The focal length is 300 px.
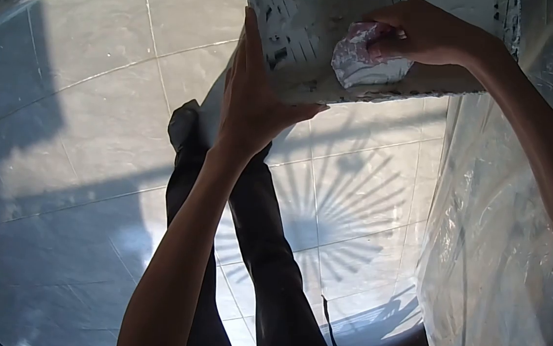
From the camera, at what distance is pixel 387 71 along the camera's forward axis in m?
0.327

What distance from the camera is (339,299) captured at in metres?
1.416

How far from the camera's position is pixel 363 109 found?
2.947 ft

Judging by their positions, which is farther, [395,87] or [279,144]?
[279,144]

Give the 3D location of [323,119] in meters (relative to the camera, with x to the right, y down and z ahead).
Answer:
(0.141, -0.163, 0.898)

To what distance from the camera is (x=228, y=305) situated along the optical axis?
1325 millimetres

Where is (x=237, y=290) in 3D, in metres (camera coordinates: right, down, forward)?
(-0.179, 0.518, 1.253)

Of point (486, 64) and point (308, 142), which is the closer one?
point (486, 64)

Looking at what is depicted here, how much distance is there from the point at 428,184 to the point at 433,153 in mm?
138

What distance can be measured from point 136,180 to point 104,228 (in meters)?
0.292

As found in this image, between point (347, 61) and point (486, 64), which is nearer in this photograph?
point (486, 64)

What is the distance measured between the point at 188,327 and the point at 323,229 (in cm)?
93.0

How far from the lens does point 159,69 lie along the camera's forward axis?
760mm

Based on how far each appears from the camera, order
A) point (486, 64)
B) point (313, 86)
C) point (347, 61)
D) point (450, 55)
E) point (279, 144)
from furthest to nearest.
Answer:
1. point (279, 144)
2. point (313, 86)
3. point (347, 61)
4. point (450, 55)
5. point (486, 64)

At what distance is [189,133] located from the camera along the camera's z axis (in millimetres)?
836

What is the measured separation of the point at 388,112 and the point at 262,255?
0.607 m

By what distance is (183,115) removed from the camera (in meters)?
0.828

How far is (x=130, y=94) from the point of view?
0.769 metres

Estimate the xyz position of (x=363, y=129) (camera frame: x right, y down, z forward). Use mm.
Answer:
(280, -141, 935)

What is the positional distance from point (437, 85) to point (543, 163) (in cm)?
18.8

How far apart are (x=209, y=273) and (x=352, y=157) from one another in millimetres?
614

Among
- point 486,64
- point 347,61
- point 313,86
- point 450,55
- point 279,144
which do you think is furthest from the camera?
point 279,144

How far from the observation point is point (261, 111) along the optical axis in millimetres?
326
